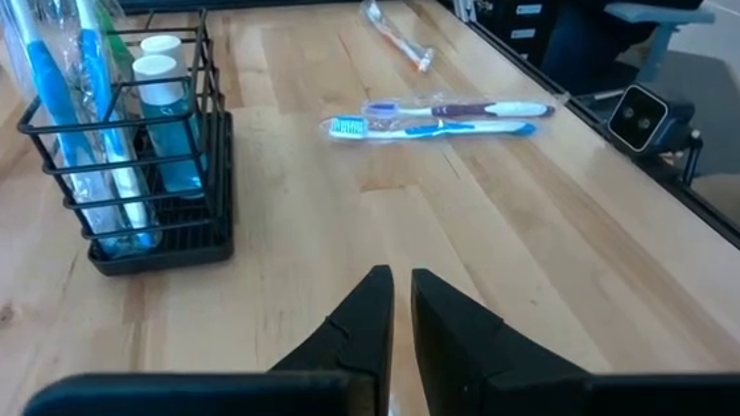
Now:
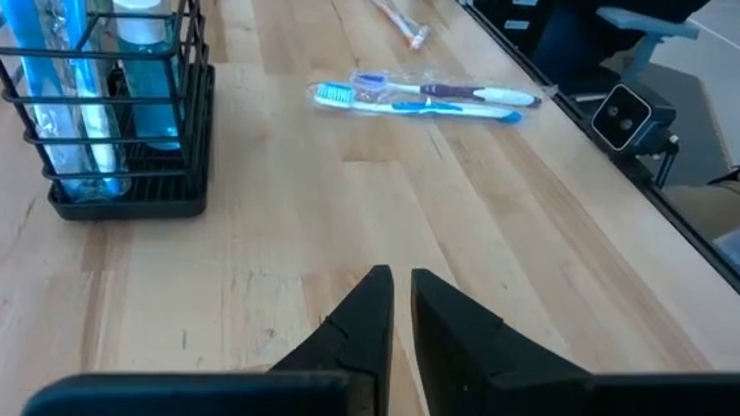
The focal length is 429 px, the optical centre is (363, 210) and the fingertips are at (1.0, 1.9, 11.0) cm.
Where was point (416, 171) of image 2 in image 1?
[435, 194]
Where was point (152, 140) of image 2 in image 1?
[178, 194]
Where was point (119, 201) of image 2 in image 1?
[153, 253]
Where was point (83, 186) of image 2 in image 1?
[119, 243]
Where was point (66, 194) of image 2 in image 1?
[104, 252]
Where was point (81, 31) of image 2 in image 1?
[107, 101]
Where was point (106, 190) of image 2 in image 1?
[140, 244]
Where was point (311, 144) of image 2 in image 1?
[329, 178]
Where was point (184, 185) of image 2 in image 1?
[211, 231]
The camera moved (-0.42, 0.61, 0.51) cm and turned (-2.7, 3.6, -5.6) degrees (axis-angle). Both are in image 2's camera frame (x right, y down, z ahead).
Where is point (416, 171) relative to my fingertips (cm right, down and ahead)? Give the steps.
Match in image 1: (435, 194)
Lens distortion: small
Corrected for the turn = (435, 194) rotated by (2.7, -3.6, 5.6) degrees = (410, 180)
Shift in y = 180 - 171 = 9 px, too small to triangulate
Depth by eye ≈ 31.1 cm
Right of the camera = (x - centre x) × depth / focal length = (416 - 363) × 31.1 / 429 = 3.8 cm
Down from the camera = (y - centre y) × depth / focal length = (171 - 210) × 31.1 / 429 = -2.8 cm
From the fingertips = (right, down, depth) - fingertips = (3.8, -2.8, 31.1) - (1.0, 1.9, 11.0) = (2.8, -4.7, 20.1) cm
Is that point where the fingertips would close? no
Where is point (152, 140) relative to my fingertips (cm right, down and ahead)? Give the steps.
Match in image 1: (178, 194)
Lens distortion: small
Corrected for the turn = (178, 194) rotated by (2.7, -3.6, 5.6) degrees = (148, 153)
Shift in y = 153 - 140 = 13 px
Pixels from centre = 153 - 210 = -57 px
Depth = (focal length × move down - pixels from centre × move ahead) / shift = (429 × 0.61 - (-57) × 0.51) / 13 = (261.69 - (-29.07)) / 13 = 290.76 / 13 = 22.4 cm
Right of the camera = (x - centre x) × depth / focal length = (152 - 363) × 22.4 / 429 = -11.0 cm
Down from the camera = (y - centre y) × depth / focal length = (140 - 210) × 22.4 / 429 = -3.7 cm
From the fingertips = (right, down, depth) - fingertips = (-11.0, -3.7, 22.4) - (1.0, 1.9, 11.0) = (-12.0, -5.6, 11.4) cm
Is that point where the fingertips would close? no
